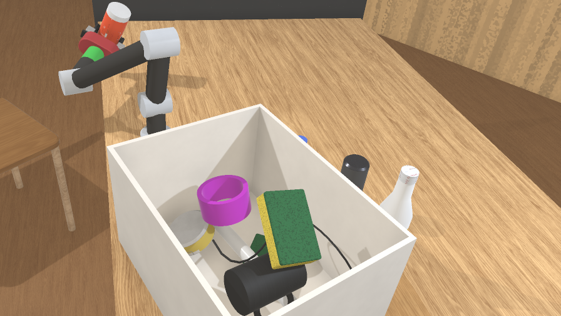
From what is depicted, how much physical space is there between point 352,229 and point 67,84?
0.73 m

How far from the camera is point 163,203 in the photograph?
0.92 metres

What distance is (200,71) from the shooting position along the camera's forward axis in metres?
1.46

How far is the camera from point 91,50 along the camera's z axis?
1.19 meters

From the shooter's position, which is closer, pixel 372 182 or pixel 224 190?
pixel 224 190

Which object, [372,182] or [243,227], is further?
[372,182]

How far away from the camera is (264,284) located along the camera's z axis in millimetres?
693

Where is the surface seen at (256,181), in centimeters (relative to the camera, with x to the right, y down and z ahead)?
(-5.1, 5.0, 102.2)

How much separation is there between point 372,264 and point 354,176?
1.074ft

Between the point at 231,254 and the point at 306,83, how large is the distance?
71.8 centimetres

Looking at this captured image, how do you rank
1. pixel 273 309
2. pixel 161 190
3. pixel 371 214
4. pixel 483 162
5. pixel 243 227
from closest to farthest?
1. pixel 371 214
2. pixel 273 309
3. pixel 161 190
4. pixel 243 227
5. pixel 483 162

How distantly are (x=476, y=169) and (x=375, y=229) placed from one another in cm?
59.2

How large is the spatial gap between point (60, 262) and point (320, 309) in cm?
155.7

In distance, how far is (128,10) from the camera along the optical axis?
1.25 meters

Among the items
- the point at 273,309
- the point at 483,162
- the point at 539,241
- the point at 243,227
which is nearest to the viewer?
the point at 273,309

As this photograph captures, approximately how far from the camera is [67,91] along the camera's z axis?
1108mm

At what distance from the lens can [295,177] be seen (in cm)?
89.4

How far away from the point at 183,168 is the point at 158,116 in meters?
0.24

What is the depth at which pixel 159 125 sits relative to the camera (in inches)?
43.44

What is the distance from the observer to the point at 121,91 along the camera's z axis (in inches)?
51.90

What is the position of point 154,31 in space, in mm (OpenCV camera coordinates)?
(-242, -243, 932)

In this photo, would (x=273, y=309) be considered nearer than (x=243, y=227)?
Yes

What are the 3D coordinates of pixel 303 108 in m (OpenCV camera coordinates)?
(0.064, -0.138, 1.356)
